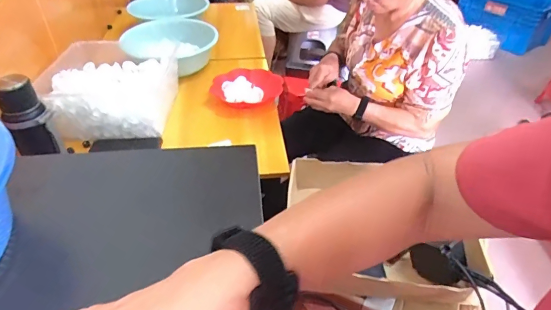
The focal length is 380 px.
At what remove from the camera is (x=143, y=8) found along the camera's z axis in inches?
55.16

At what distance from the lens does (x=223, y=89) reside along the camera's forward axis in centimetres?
110.1

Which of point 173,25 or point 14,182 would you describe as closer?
point 14,182

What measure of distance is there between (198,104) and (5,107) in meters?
0.560

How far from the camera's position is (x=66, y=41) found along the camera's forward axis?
4.820 feet

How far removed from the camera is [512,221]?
0.250 metres

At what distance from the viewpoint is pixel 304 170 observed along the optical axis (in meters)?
0.830

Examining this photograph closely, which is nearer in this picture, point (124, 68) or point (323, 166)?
point (323, 166)

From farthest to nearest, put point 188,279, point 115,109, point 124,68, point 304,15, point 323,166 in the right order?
point 304,15, point 124,68, point 115,109, point 323,166, point 188,279

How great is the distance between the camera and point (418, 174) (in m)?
0.295

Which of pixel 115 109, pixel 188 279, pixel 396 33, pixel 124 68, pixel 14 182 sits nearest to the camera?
pixel 188 279

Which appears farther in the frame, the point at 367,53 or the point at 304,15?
the point at 304,15

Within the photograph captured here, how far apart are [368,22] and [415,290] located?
2.462 feet

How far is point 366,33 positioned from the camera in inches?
41.52

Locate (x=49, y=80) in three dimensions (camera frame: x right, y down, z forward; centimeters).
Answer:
(-56.9, -18.9, 96.1)

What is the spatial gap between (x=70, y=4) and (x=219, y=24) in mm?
612

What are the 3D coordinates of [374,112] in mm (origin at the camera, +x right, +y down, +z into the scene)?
(263, -112, 1009)

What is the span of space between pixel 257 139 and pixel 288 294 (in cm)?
73.3

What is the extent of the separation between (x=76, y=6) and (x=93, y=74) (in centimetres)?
56.7

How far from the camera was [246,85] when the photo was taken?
1.132 m

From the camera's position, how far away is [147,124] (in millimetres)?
924

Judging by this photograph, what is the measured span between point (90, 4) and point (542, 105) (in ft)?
7.504

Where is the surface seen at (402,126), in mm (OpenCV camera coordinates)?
(332, -74, 993)
